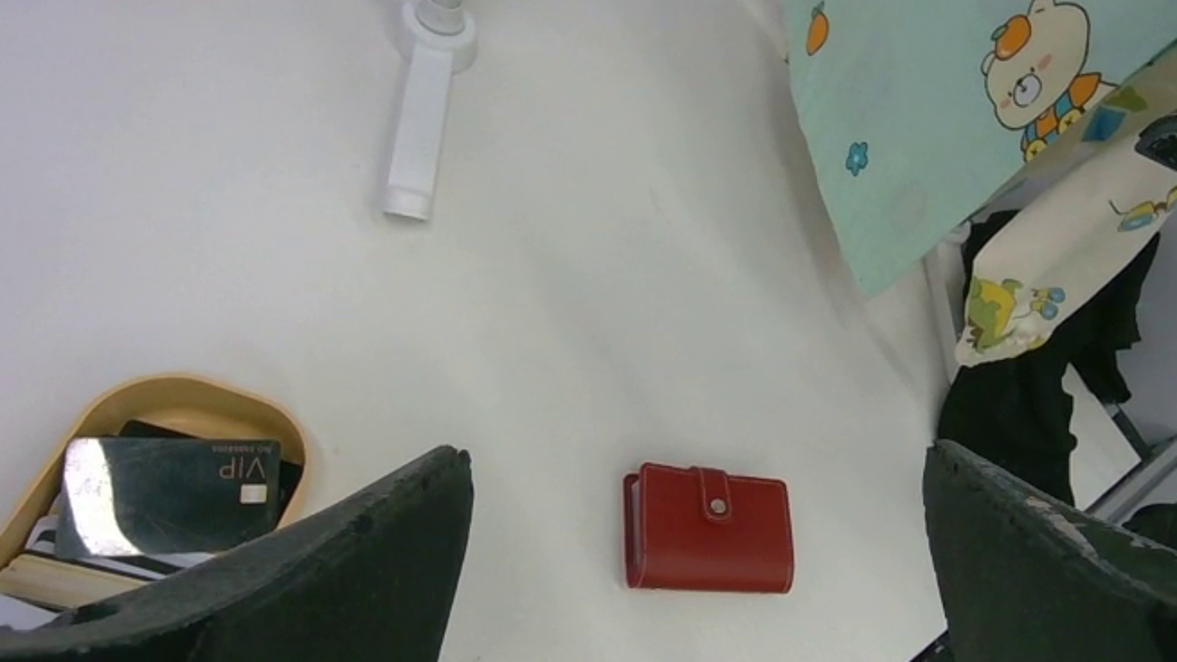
Suppose the image were accidentally flipped top-to-bottom. On which side of centre would the black card near [166, 495] then be, left or right?
Options: left | right
left
To slip past the black card near [166, 495] without contact, should the gripper travel along the right or left part of the frame?
Options: right | left
right
